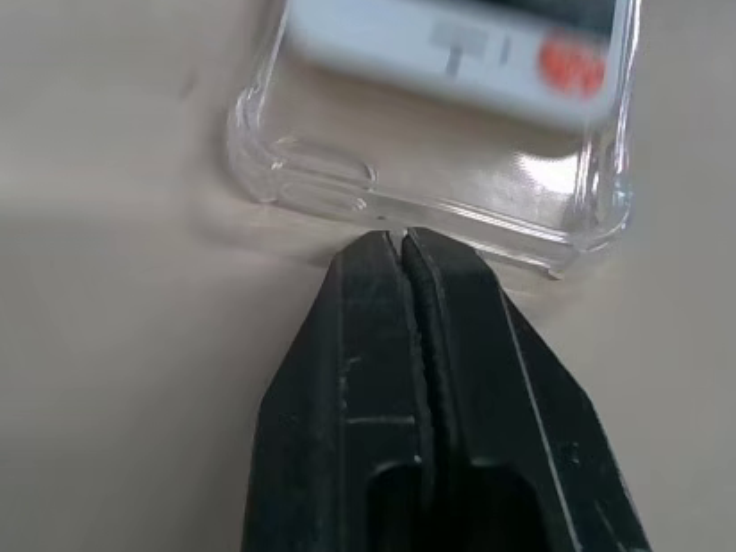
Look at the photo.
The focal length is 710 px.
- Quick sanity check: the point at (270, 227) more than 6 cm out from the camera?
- Yes.
